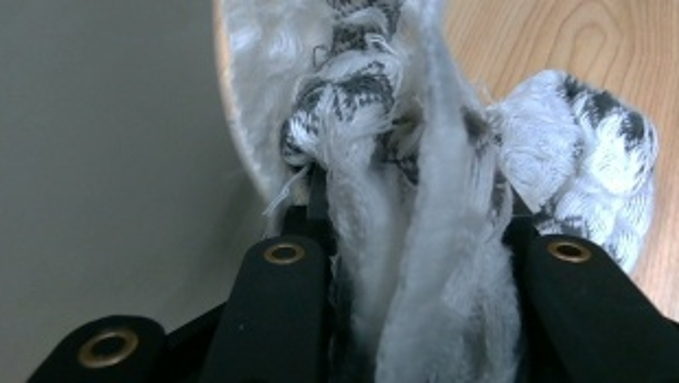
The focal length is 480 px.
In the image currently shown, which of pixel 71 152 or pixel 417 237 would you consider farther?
pixel 71 152

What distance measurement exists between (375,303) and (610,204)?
6.0 cm

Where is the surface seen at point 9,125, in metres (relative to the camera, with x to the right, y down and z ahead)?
(-0.129, -0.026, 0.193)

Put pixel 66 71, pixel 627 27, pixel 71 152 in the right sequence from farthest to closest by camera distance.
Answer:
pixel 66 71
pixel 71 152
pixel 627 27

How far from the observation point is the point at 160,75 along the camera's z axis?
7.52 inches

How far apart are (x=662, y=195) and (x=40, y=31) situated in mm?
256

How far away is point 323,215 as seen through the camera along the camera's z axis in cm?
8.7

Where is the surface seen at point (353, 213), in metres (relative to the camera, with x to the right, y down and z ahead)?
(0.003, 0.004, 0.081)

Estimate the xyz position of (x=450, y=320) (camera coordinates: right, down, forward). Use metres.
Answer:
(0.017, 0.020, 0.071)

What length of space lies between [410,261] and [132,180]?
0.411 feet

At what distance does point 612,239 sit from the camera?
0.099 meters

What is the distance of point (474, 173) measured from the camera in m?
0.077

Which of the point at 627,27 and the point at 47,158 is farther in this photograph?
the point at 47,158

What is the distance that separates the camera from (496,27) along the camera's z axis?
16.9 cm

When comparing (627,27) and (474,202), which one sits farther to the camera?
(627,27)

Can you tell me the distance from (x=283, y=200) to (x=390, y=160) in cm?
3.0

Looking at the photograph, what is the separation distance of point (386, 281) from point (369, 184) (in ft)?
0.054

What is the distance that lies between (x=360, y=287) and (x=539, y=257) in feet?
0.095

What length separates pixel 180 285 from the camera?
0.140 meters

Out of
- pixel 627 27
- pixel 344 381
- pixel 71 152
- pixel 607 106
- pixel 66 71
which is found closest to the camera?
pixel 344 381

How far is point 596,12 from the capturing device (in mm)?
163

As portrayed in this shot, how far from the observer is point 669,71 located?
0.144 m

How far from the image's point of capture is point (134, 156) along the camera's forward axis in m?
0.171
